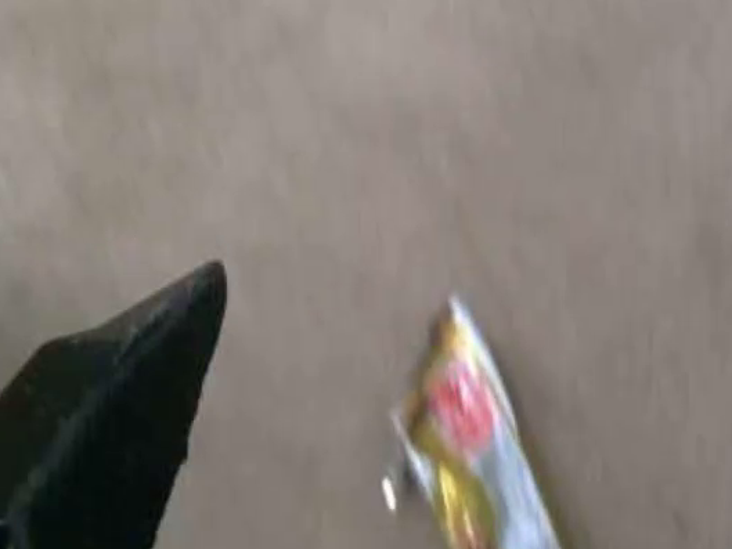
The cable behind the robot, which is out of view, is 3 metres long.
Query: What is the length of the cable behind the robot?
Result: The cable is 3 metres long.
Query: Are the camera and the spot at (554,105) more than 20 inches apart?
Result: No
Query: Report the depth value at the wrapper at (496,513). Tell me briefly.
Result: Maybe 11.8 inches.
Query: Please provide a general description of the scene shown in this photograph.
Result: The photograph shows a plain greyish-brown surface resembling carpet, viewed from above and somewhat blurred. A shiny wrapper lies at the lower right. A dark, pointed part of the gripper extends into view from the lower left.
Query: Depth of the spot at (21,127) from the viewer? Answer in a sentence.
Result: The depth is 17.6 inches.
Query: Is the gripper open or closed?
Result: The gripper appears to be open, as nothing meets the tip of its visible jaw.
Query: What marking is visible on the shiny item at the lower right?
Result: A rounded red patch
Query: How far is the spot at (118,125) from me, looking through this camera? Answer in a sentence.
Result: The camera is 17.4 inches from the spot at (118,125).
